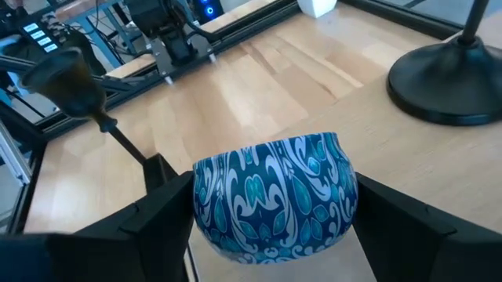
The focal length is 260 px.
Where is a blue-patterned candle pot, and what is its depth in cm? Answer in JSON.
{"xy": [274, 195], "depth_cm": 7.5}
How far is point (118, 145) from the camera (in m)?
0.461
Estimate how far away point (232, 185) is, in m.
0.079
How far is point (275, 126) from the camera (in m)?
0.377
